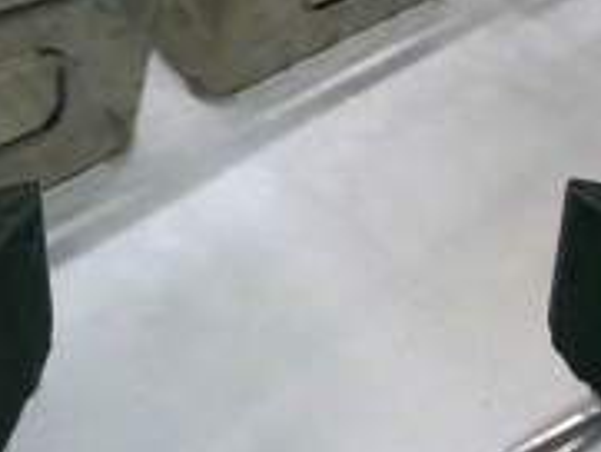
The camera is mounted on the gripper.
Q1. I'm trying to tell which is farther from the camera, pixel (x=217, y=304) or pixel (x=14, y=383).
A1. The more distant is pixel (x=217, y=304).

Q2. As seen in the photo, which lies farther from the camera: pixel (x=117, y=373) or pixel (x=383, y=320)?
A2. pixel (x=383, y=320)

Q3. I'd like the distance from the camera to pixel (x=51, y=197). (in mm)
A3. Close to 216 mm.

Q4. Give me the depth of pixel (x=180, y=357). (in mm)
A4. The depth is 200 mm.

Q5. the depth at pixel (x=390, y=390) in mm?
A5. About 214 mm from the camera.

